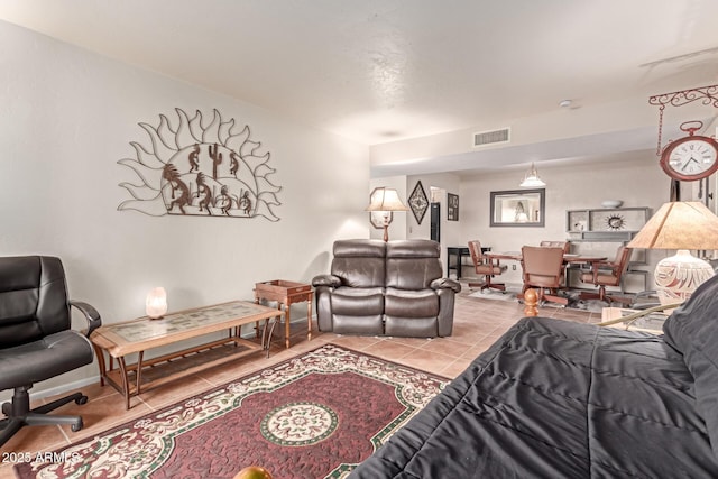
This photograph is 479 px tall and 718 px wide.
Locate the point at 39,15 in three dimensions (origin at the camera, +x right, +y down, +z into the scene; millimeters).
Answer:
(-1958, -1376, 2107)

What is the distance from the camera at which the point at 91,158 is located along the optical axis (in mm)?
2529

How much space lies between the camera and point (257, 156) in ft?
11.9

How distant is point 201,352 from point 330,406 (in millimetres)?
1583

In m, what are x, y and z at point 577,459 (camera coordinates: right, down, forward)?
(0.48, 0.48, 0.75)

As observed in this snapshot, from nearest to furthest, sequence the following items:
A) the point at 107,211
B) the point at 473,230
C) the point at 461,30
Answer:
the point at 461,30, the point at 107,211, the point at 473,230

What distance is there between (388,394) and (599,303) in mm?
4608

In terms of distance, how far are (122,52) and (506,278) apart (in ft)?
24.5

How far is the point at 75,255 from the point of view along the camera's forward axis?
247 cm

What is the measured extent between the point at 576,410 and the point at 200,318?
2.62 metres

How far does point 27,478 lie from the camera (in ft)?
5.16

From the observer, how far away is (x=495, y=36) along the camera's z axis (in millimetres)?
2271

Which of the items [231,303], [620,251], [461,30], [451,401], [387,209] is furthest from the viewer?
[620,251]

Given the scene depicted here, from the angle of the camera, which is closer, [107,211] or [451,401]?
[451,401]

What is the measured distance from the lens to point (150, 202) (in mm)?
2863

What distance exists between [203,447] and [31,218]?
75.1 inches

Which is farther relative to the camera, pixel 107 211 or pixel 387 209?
pixel 387 209

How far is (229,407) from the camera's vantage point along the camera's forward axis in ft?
7.09

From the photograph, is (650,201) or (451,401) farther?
(650,201)

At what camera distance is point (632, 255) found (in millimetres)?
6262

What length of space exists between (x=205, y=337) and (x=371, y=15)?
2981 millimetres

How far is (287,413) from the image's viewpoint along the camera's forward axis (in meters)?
2.08

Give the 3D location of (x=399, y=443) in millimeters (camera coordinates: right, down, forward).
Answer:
(97, 483, 813)
